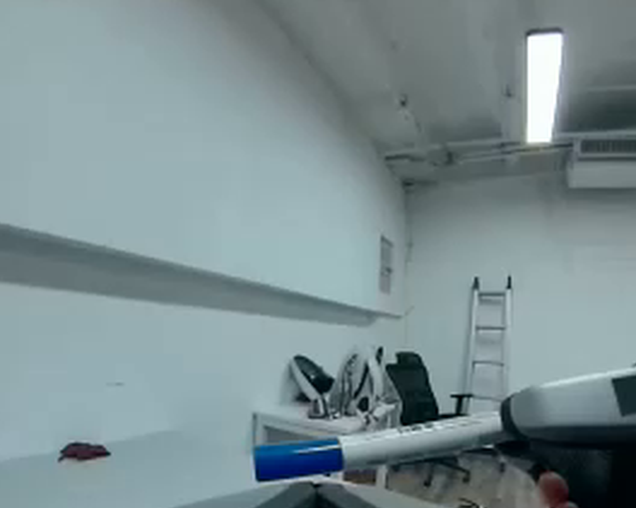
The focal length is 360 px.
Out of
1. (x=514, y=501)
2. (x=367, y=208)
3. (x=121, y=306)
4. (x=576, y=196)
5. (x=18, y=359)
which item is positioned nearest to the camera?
(x=18, y=359)

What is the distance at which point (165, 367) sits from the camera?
1359 millimetres

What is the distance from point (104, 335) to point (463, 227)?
13.789 feet

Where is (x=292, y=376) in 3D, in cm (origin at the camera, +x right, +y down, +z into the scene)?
(-16.0, 78.3, 222.0)

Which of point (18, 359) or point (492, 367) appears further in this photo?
point (492, 367)

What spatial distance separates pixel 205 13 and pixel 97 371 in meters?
1.622

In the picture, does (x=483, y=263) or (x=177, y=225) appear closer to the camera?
(x=177, y=225)

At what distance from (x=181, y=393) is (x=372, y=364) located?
3.328 feet

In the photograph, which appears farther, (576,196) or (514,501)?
(576,196)

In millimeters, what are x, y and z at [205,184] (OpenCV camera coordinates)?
(-464, -300, 1488)

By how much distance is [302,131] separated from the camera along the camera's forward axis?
7.648 ft

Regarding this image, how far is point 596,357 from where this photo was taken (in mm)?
3339

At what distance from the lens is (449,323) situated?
13.534 ft

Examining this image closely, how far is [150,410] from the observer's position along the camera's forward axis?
49.58 inches

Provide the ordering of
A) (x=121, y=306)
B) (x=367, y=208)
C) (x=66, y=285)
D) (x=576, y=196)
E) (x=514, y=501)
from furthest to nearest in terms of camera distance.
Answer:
(x=576, y=196) > (x=367, y=208) > (x=514, y=501) > (x=121, y=306) > (x=66, y=285)

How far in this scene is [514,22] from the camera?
2172mm

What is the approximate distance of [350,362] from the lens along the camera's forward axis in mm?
1938

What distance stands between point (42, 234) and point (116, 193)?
28.4 cm

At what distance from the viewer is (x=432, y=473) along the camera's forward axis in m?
2.743

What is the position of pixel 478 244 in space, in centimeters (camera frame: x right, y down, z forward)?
(194.3, -14.9, 427.3)

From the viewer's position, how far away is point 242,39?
1.801 metres

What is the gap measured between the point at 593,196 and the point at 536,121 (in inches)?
79.70

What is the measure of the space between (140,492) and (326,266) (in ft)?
6.083
